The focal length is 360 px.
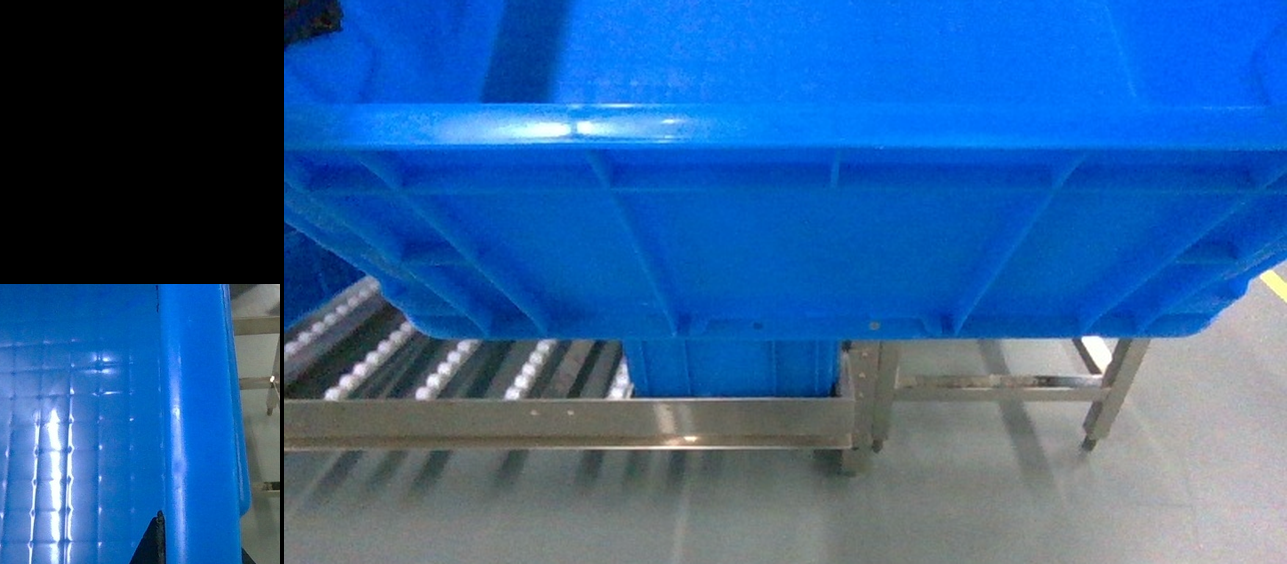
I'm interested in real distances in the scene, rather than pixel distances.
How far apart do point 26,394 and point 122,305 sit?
9.9cm

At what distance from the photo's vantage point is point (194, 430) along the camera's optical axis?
7.7 centimetres

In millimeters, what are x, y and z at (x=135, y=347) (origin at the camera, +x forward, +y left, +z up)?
(267, 3, 56)

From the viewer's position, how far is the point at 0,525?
235 mm

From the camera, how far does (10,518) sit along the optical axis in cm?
23.6

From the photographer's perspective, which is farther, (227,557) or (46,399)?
(46,399)

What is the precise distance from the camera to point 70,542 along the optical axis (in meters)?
0.227

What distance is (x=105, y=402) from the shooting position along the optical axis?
0.257 meters

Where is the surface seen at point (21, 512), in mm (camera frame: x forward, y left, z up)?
(237, 80, -60)

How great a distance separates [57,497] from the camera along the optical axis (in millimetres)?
238

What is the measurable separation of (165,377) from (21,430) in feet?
0.643

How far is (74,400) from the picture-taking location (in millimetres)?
259

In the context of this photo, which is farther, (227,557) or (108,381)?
(108,381)

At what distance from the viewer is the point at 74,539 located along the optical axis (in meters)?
0.228

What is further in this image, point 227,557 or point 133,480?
point 133,480

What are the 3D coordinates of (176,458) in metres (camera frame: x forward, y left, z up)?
(0.077, -0.008, -0.008)

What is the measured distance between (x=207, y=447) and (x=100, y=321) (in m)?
0.220

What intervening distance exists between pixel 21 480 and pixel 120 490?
2.73 inches

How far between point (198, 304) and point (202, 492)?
0.148 ft

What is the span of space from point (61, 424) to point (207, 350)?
0.187m

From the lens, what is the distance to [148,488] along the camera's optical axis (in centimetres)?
23.4
